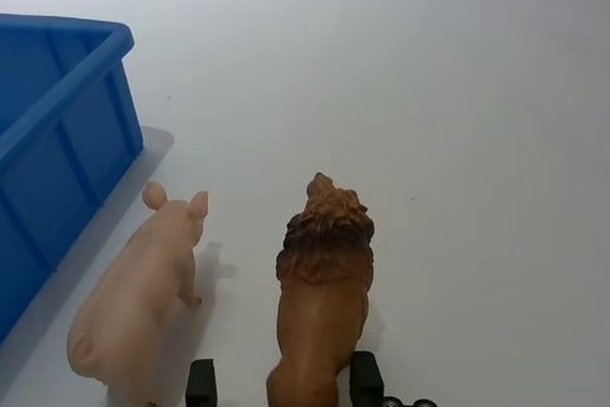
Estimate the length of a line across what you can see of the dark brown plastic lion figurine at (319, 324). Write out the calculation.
Actual span ≈ 2.8 cm
Opposite edges: (277, 321), (362, 328)
Span in the image = √((362 - 277)² + (328 - 321)²) = 85 px
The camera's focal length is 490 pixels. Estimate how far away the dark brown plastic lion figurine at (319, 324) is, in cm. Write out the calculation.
Depth = focal length × actual span / span in the image = 490 × 2.8 / 85 = 16.1 cm
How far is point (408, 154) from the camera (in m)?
0.287
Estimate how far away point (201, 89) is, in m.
0.349
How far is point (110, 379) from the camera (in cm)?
16.3
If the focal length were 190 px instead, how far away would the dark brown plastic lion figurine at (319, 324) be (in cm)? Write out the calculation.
Depth = focal length × actual span / span in the image = 190 × 2.8 / 85 = 6.3 cm
